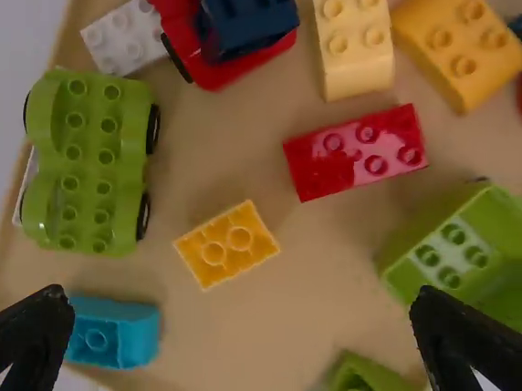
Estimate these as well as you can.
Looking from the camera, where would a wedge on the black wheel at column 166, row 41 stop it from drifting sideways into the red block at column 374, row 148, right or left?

right

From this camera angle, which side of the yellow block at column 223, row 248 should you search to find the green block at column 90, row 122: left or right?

left

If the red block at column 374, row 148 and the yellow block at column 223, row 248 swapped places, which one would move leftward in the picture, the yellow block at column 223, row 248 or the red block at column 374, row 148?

the red block

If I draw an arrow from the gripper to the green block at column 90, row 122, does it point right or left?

left

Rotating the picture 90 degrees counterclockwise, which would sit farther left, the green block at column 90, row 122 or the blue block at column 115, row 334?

the green block

